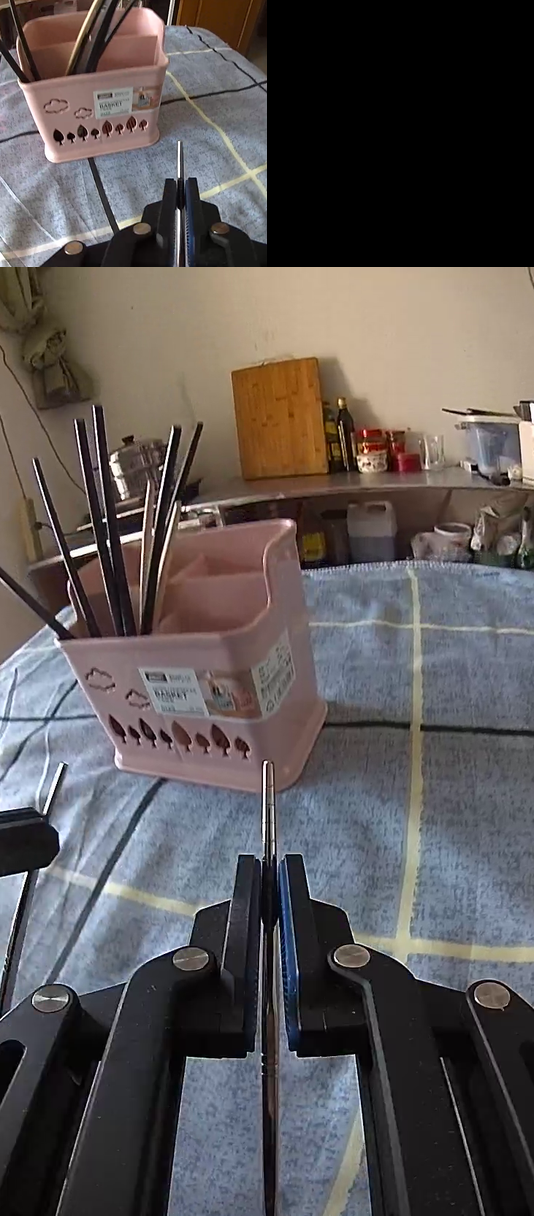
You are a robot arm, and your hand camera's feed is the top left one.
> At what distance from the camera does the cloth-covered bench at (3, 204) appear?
8.1 inches
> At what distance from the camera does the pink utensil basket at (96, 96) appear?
8.1 inches
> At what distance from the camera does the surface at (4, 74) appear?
15.0 inches
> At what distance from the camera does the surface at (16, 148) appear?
10.2 inches
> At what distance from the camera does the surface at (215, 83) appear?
14.3 inches
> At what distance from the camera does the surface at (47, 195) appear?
8.6 inches
